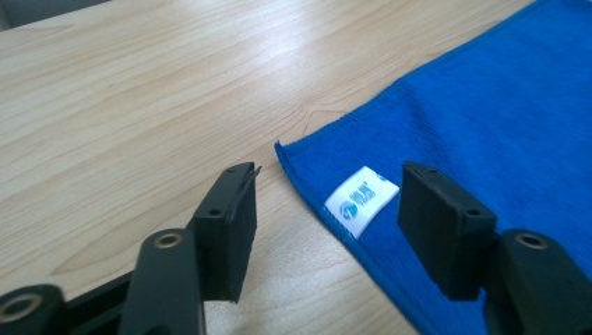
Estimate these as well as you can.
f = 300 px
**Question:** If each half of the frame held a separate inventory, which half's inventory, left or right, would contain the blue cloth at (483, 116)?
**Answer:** right

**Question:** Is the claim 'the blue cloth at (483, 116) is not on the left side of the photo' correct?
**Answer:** yes

